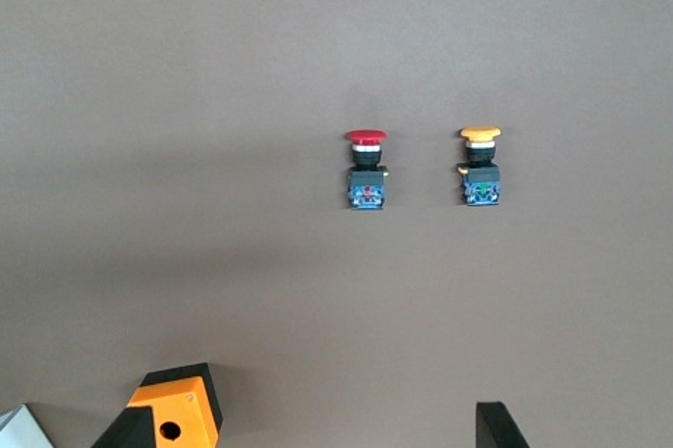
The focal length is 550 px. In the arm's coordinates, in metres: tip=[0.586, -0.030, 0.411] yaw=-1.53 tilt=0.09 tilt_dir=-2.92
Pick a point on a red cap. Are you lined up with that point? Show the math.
Red cap: pixel (363, 136)
Spot straight below the gripper: (330, 192)
Error right in the image ≈ 0.033 m
Error up in the image ≈ 0.059 m
Image right, in the arm's axes = (cos(yaw), sin(yaw)) = (cos(-1.53), sin(-1.53)) = (0.041, -0.999)
Image up, in the arm's axes = (-sin(yaw), cos(yaw)) = (0.999, 0.041)
Move = error right × image right + error up × image up = 0.033 × (0.041, -0.999) + 0.059 × (0.999, 0.041) = (0.060, -0.031) m
Goal = tip + move = (0.586, -0.030) + (0.060, -0.031) = (0.646, -0.061) m
Distance to move = √(0.060² + (-0.031)²) = 0.068 m
Lined up (within 0.02 m)? 0.068 ≥ 0.02, so no
